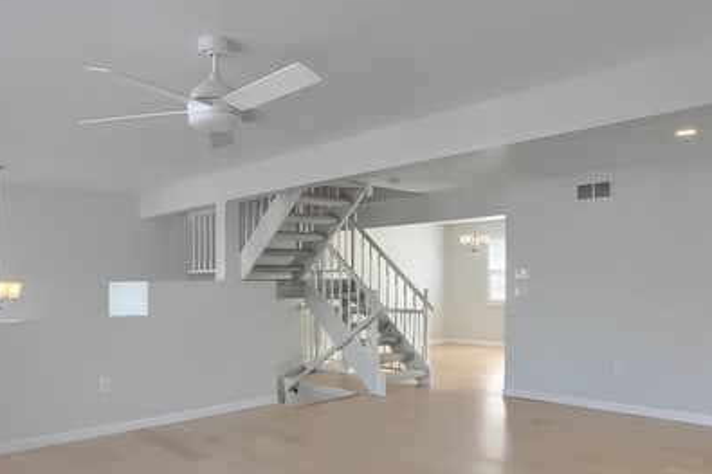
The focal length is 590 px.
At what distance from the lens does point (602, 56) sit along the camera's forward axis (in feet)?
10.5

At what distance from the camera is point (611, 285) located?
586 centimetres

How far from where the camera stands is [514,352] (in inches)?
258

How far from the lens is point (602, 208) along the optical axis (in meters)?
5.98

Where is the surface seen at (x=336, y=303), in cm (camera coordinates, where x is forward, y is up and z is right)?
(784, -90, -26)

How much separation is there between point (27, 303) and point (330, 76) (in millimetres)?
5518

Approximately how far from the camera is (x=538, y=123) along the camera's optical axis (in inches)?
145

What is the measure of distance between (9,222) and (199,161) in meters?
2.81

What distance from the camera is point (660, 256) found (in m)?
5.56

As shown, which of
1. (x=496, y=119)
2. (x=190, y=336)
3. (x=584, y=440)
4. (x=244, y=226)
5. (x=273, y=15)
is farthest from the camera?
(x=244, y=226)

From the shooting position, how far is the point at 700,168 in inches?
211

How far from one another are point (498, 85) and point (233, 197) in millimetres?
3440

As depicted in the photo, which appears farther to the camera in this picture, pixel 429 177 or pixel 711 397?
pixel 429 177

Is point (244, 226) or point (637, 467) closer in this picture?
point (637, 467)

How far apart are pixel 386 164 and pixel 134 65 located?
204cm

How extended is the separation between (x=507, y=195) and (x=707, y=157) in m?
2.04

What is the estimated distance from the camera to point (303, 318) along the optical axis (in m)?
8.92

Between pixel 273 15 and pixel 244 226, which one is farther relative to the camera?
pixel 244 226

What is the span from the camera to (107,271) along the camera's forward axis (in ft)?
25.3

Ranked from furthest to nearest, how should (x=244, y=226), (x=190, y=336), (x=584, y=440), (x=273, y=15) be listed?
(x=244, y=226), (x=190, y=336), (x=584, y=440), (x=273, y=15)

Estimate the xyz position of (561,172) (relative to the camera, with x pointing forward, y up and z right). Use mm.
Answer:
(6037, 656, 2104)

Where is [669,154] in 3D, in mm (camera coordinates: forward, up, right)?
(5301, 737, 2815)

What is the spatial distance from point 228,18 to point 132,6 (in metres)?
0.40
